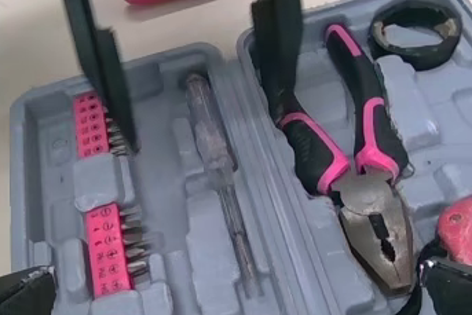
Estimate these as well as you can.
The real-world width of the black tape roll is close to 4.3 cm.
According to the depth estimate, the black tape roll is 28.3 cm from the camera.
